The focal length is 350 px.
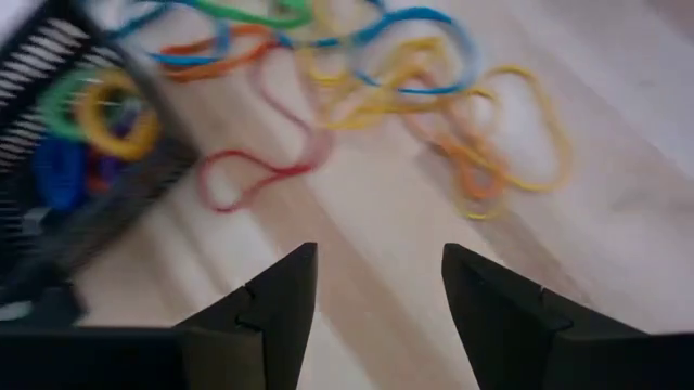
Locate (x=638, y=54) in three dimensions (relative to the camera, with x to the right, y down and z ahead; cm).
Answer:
(14.0, -6.9, 16.8)

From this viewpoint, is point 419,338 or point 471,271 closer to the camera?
point 471,271

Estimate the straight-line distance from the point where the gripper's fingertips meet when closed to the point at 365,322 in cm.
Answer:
8.8

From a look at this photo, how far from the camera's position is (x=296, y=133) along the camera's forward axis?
0.661ft

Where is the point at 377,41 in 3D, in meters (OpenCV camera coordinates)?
(0.017, -0.087, 0.196)

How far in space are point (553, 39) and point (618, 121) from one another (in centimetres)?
5.2

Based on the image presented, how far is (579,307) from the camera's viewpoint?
66mm

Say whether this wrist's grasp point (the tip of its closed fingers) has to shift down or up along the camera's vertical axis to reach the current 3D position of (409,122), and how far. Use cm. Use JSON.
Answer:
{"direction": "up", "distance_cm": 5.8}

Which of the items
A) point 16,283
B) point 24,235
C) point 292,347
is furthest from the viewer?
point 24,235

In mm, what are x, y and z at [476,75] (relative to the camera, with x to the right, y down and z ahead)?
(68, -64, 183)

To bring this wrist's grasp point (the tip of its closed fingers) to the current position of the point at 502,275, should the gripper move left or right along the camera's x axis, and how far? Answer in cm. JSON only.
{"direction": "right", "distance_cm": 2.5}

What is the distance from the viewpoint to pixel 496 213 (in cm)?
17.5

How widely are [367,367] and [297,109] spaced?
5.72 inches

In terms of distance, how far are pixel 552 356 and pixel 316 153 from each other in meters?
0.158

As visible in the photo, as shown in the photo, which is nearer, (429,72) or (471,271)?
(471,271)

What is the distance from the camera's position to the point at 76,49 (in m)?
0.199

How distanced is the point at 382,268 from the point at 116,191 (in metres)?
0.136

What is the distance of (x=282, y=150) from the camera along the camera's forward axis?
0.202m

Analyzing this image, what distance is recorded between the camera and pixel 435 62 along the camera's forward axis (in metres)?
0.188

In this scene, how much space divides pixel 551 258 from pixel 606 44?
0.109m

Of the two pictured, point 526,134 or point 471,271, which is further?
point 526,134

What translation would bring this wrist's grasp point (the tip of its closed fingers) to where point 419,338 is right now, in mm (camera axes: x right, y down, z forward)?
(26, 53, 68)

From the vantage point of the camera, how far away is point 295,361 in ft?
0.267

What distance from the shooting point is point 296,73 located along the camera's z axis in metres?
0.205

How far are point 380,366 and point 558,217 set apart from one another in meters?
0.116

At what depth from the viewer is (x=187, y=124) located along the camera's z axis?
0.712 ft

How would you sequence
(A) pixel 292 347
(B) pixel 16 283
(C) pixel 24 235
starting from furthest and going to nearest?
(C) pixel 24 235 > (B) pixel 16 283 > (A) pixel 292 347
